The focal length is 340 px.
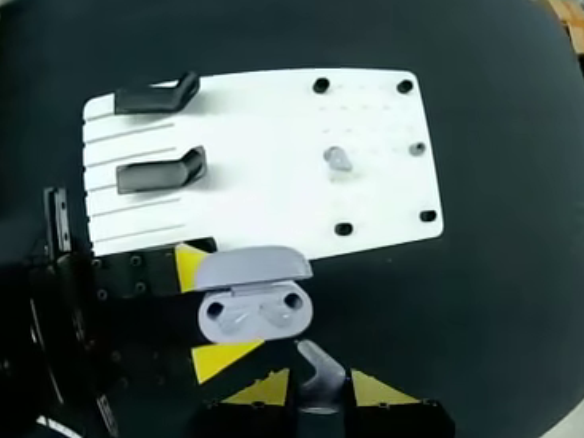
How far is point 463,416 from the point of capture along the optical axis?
0.296 metres

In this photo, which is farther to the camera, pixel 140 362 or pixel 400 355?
pixel 400 355

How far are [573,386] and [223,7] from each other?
27.15 inches

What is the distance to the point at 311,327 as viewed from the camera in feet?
0.875

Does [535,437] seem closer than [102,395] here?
No

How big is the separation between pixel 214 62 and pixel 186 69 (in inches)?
0.93

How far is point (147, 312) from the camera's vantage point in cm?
14.0

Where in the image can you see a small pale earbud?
(319,383)

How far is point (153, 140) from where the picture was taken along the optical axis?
24.3 cm

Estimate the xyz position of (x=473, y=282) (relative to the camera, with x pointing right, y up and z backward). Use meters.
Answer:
(0.182, -0.062, -0.298)

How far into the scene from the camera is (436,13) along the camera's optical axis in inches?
12.11

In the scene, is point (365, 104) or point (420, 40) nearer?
point (365, 104)

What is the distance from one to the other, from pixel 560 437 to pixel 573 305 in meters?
2.107

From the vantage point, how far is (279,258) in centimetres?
12.9

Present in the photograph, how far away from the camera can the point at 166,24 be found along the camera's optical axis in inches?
10.01

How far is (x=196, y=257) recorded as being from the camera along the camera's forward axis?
13.9 centimetres

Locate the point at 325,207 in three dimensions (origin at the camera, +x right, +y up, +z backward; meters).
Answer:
(0.026, 0.009, -0.266)

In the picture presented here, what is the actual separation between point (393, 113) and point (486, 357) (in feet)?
0.907
